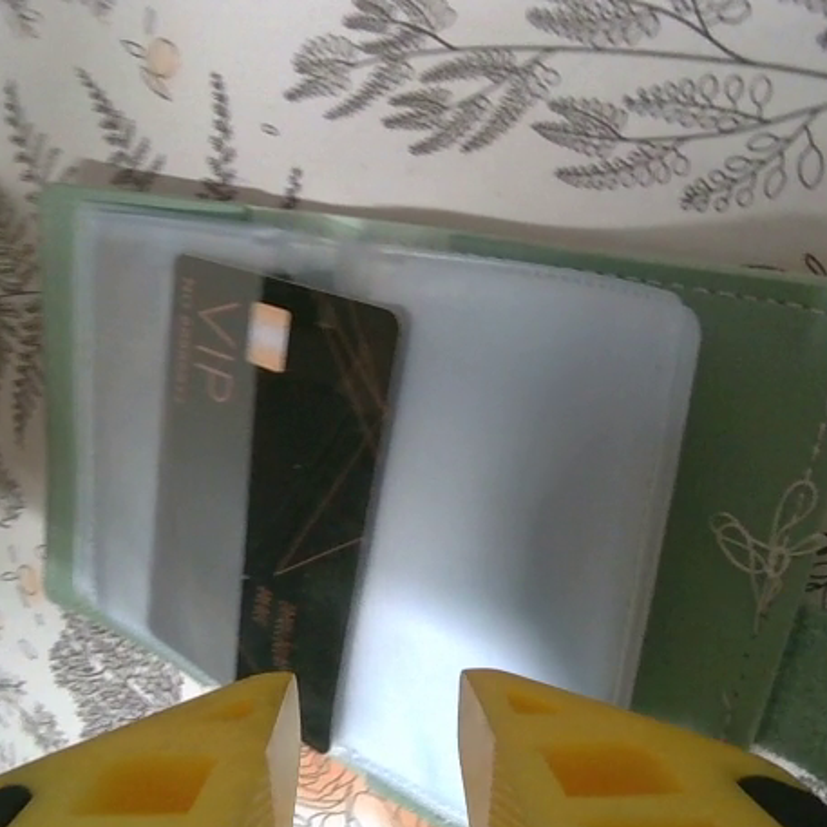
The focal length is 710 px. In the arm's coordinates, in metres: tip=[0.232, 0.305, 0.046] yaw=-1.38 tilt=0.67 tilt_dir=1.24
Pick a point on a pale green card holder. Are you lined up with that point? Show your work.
Pale green card holder: pixel (764, 453)
Going straight down, the gripper lands at: (470, 635)
Offset right in the picture ≈ 0.040 m
Offset up in the picture ≈ 0.033 m
Picture right, in the arm's axes = (cos(yaw), sin(yaw)) = (cos(-1.38), sin(-1.38)) = (0.190, -0.982)
Picture up, in the arm's axes = (-sin(yaw), cos(yaw)) = (0.982, 0.190)
Move = offset right × picture right + offset up × picture up = 0.040 × (0.190, -0.982) + 0.033 × (0.982, 0.190) = (0.040, -0.033) m
Goal = tip + move = (0.232, 0.305) + (0.040, -0.033) = (0.272, 0.272) m
Distance to move = √(0.040² + (-0.033)²) = 0.052 m
Lined up (within 0.02 m)? 0.052 ≥ 0.02, so no
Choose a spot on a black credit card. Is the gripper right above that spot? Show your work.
Black credit card: pixel (312, 471)
Going straight down, the gripper lands at: (470, 635)
Offset right in the picture ≈ -0.030 m
Offset up in the picture ≈ 0.025 m
Picture right, in the arm's axes = (cos(yaw), sin(yaw)) = (cos(-1.38), sin(-1.38)) = (0.190, -0.982)
Picture up, in the arm's axes = (-sin(yaw), cos(yaw)) = (0.982, 0.190)
Move = offset right × picture right + offset up × picture up = -0.030 × (0.190, -0.982) + 0.025 × (0.982, 0.190) = (0.019, 0.034) m
Goal = tip + move = (0.232, 0.305) + (0.019, 0.034) = (0.251, 0.339) m
Distance to move = √(0.019² + 0.034²) = 0.039 m
Lined up (within 0.02 m)? 0.039 ≥ 0.02, so no
